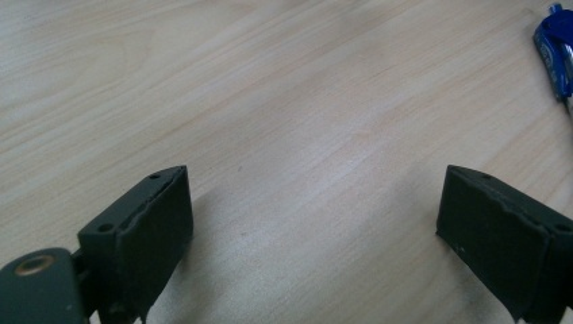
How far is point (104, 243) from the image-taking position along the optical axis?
0.183 feet

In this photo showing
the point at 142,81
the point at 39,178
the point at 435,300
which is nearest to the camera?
the point at 435,300

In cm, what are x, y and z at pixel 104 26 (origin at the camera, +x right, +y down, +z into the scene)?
(-9.4, -7.0, 15.1)

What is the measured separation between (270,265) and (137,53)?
0.119 metres

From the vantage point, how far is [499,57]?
13.9cm

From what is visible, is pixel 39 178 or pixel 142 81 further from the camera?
pixel 142 81

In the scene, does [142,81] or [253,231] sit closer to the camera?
[253,231]

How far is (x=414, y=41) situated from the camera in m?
0.144

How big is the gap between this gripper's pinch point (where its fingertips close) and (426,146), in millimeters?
48

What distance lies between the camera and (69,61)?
0.139 metres

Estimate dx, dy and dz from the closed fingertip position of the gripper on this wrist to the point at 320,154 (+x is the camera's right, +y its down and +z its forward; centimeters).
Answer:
(0.4, -1.0, 0.1)

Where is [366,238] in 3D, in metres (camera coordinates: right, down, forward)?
(0.027, 0.026, 0.099)

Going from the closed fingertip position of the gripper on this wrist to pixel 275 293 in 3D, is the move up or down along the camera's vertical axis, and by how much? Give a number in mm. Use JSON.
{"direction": "down", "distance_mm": 34}

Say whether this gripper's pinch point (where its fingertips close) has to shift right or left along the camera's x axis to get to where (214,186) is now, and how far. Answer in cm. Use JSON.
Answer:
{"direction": "left", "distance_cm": 3.6}

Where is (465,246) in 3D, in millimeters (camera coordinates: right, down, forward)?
(48, 23, 78)

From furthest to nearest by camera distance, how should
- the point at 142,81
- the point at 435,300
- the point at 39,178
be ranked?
the point at 142,81, the point at 39,178, the point at 435,300

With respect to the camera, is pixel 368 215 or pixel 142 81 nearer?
pixel 368 215

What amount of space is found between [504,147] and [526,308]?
75mm

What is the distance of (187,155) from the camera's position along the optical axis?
0.115 metres

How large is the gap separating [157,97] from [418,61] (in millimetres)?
121

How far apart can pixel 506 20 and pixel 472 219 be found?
133 mm

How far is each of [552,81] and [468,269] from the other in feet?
0.331

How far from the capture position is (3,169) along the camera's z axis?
0.112 metres

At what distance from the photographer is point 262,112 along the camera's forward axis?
0.124 m

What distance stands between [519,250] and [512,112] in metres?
0.087

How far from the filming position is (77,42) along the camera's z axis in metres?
0.145

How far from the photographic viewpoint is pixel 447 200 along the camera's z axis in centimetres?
8.5
